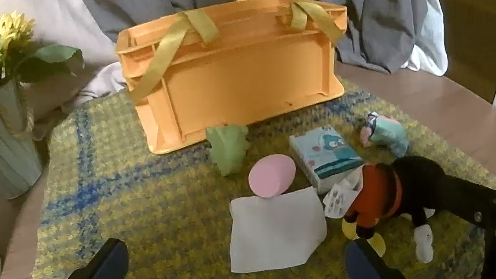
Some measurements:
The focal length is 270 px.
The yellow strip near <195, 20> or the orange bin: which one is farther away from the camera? The orange bin.
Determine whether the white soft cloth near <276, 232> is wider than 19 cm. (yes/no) No.
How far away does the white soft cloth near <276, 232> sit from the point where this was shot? 20.8 cm.
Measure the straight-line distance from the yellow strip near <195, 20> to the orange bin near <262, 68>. 10.5 cm.
